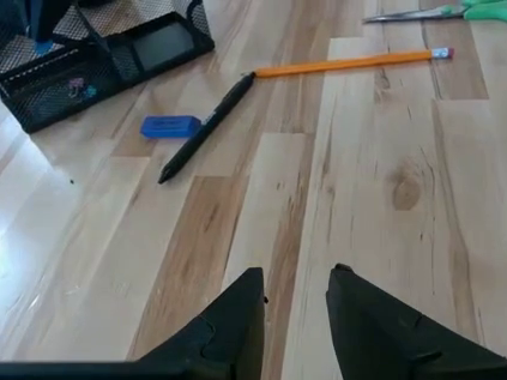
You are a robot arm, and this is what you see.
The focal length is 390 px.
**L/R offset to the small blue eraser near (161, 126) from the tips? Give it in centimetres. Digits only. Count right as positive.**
-9.9

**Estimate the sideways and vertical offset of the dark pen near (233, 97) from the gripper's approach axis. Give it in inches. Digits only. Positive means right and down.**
[-1.6, -1.6]

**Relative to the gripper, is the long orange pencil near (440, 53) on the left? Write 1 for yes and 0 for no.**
0

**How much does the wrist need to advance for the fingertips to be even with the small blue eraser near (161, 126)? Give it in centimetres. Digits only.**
23.4

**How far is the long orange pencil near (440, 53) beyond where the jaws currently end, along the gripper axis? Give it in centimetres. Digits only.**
26.9

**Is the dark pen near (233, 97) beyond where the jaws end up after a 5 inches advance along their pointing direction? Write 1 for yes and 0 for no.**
1

